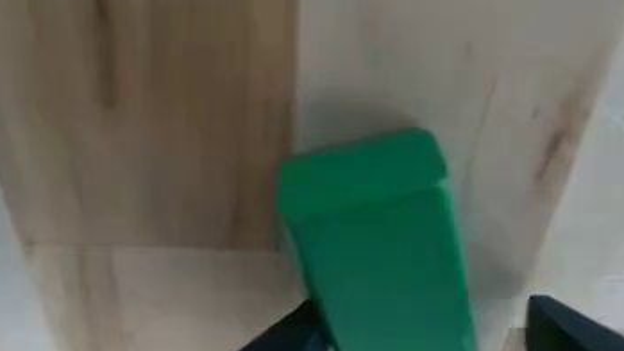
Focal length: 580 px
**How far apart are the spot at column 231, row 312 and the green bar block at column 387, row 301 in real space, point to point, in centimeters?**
3.5

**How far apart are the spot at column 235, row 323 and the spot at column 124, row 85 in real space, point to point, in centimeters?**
5.0

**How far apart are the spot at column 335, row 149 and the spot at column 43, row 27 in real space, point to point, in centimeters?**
4.0

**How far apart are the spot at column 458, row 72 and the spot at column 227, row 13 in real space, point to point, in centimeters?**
3.2

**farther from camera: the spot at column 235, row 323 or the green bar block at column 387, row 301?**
spot at column 235, row 323

